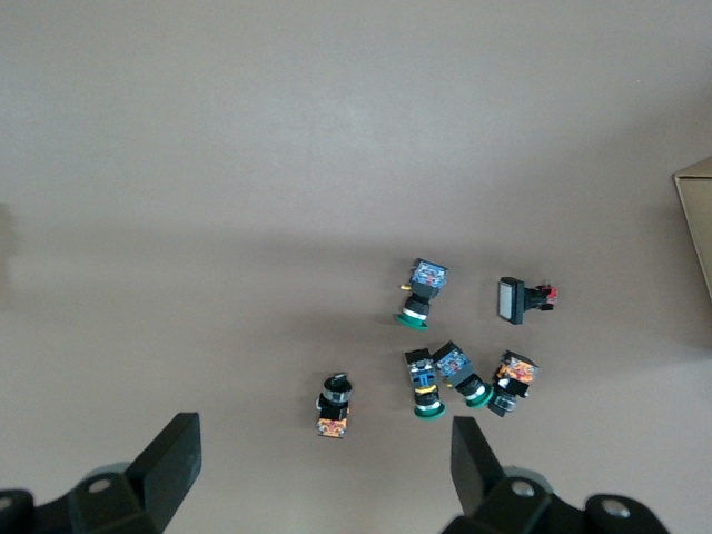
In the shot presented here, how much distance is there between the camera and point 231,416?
1.806 ft

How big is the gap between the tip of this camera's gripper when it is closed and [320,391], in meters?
0.39

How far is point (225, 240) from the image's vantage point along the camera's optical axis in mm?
506

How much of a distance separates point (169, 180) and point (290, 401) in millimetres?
304

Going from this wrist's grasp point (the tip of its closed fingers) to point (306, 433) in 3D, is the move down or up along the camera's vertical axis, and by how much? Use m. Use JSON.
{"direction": "down", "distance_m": 0.153}

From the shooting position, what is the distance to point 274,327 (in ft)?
1.73

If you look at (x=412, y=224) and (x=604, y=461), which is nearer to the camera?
(x=412, y=224)

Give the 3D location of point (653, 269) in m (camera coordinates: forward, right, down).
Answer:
(0.512, 0.354, 0.001)

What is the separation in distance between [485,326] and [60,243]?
519 millimetres

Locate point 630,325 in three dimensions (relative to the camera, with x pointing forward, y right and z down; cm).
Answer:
(52.6, 33.5, 7.0)

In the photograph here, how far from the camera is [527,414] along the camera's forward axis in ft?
1.80

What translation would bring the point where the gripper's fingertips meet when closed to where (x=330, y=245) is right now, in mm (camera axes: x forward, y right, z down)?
(343, -22, -87)

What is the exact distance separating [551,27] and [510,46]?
47 mm

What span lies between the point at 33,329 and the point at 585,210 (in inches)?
26.88

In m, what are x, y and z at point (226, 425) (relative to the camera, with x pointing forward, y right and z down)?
(0.553, -0.171, 0.202)

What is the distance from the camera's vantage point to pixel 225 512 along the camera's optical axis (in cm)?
57.9

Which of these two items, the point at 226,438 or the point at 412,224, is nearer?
the point at 412,224

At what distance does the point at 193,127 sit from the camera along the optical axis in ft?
1.58

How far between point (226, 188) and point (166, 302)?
0.16m

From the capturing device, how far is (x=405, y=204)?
1.633 feet

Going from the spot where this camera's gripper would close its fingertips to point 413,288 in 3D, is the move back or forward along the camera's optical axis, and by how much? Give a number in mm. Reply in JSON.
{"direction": "forward", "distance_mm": 329}

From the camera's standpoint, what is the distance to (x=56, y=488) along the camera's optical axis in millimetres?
572

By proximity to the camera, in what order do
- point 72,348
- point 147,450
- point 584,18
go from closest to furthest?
point 147,450, point 584,18, point 72,348

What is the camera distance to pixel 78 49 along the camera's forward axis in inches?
18.28

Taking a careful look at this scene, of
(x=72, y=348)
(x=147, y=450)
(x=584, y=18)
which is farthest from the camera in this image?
(x=72, y=348)

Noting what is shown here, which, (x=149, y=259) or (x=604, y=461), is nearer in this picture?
(x=149, y=259)

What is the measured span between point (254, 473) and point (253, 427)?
0.07m
